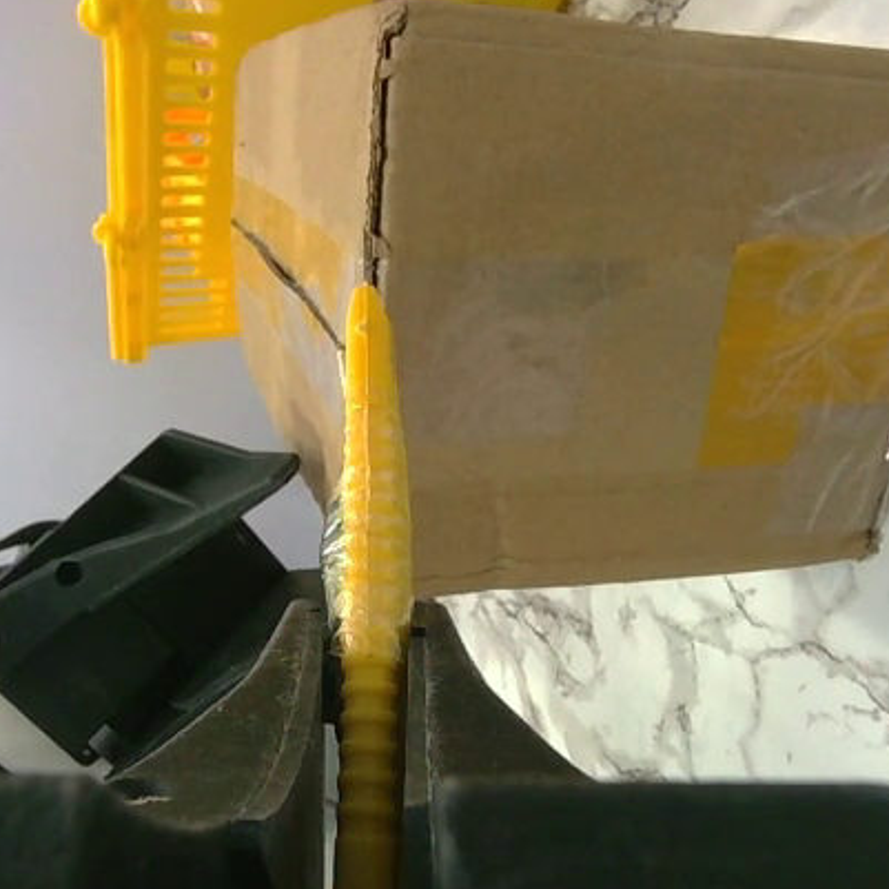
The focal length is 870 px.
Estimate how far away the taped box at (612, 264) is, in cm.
21.9
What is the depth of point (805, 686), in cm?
31.9
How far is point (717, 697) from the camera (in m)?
0.369
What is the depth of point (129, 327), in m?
0.592
